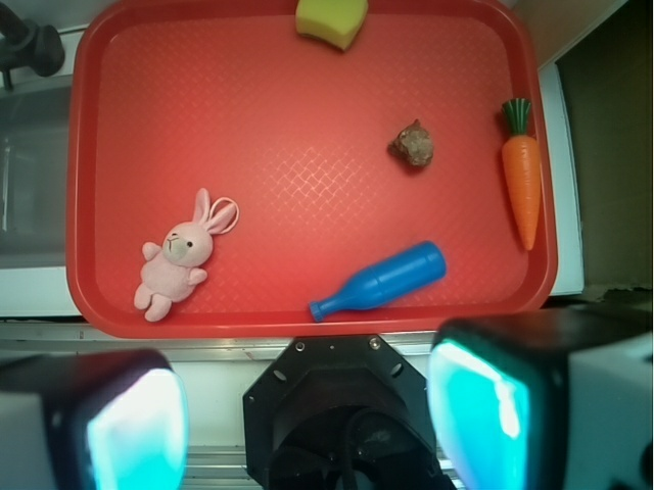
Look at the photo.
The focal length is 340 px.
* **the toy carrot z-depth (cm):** 27.3
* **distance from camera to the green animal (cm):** green animal not found
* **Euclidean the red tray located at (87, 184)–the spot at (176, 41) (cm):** 15.1
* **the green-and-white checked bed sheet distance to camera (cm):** no green-and-white checked bed sheet visible
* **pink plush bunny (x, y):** (179, 258)
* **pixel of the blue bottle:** (380, 281)
